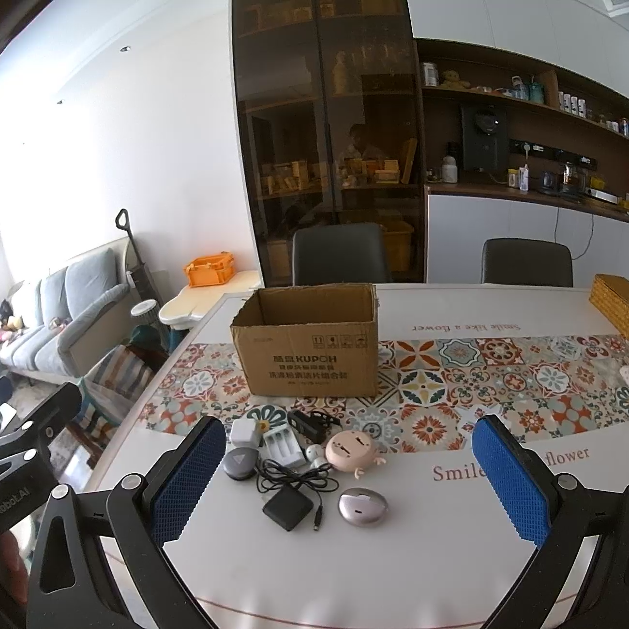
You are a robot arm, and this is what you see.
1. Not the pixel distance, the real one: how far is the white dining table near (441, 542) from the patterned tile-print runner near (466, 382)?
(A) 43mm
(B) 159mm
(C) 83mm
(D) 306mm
(D)
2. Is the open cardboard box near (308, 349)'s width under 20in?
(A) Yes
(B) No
(A)
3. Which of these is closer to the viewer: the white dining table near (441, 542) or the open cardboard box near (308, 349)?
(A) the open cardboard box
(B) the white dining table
(B)
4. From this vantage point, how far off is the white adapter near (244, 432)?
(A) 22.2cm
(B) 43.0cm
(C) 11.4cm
(B)
